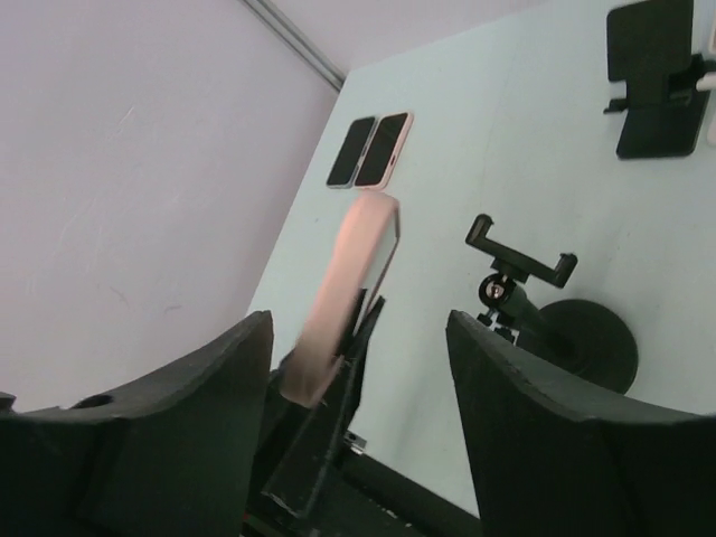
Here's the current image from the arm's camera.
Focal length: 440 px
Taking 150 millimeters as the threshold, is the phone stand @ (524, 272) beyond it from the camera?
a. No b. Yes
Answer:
b
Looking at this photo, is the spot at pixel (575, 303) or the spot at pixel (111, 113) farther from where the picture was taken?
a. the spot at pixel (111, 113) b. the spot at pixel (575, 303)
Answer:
a
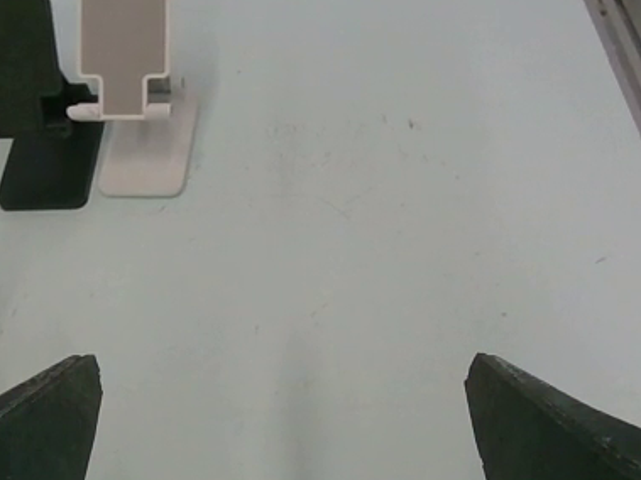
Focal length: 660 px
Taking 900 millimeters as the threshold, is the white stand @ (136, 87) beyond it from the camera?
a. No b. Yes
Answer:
a
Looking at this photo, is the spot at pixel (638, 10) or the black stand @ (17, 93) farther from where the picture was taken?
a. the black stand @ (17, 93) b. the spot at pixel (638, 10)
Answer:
b
